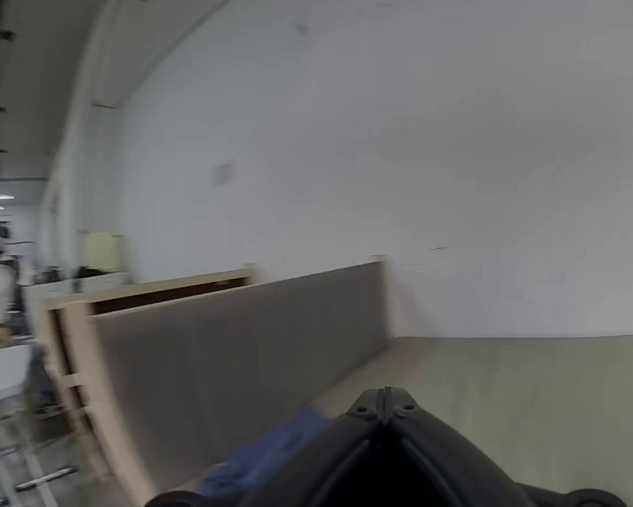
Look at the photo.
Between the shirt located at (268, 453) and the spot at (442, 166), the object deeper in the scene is the spot at (442, 166).
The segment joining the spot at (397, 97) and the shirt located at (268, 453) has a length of 4.7 ft.
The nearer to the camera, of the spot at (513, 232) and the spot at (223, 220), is the spot at (513, 232).
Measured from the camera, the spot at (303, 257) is 5.3 ft away.
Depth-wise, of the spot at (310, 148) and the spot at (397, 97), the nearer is the spot at (397, 97).
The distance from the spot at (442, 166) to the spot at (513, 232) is 1.3 ft.
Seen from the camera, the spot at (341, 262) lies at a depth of 4.9 ft.
